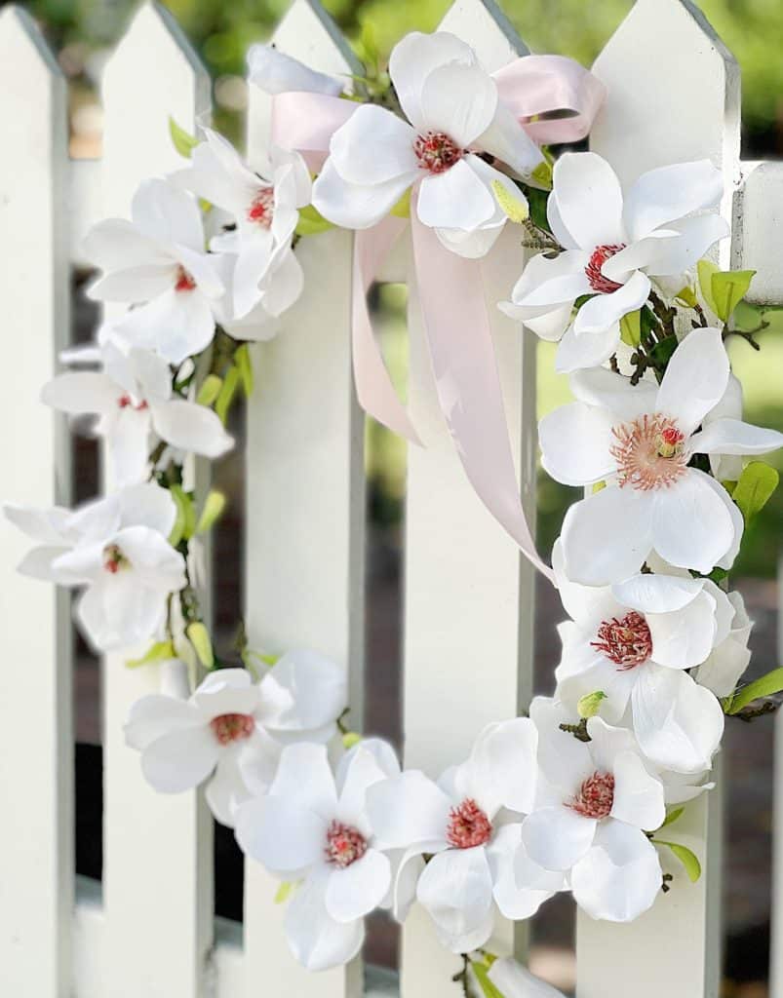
In the real scene, the white magnolia flower near (x=428, y=149) and the artificial flower near (x=469, y=835) are separated by 37.9 cm, point to point.
From the viewpoint of this photo, the artificial flower near (x=469, y=835) is 115.4 cm away.
A straight line from the pink flower center near (x=649, y=452) to the ribbon tail near (x=470, y=381) would be 13.9 cm long.
To fit around the artificial flower near (x=469, y=835), the fingers should spread 10.6 cm.
The width of the green leaf near (x=755, y=488) is 1.8 cm.
Based on the photo, the length of the ribbon tail near (x=470, y=381) is estimated at 21.6 cm.
From the image, the width of the ribbon tail near (x=470, y=381) is estimated at 3.4 cm.
Side to side, the width of the pink flower center near (x=649, y=452) is about 3.7 cm.
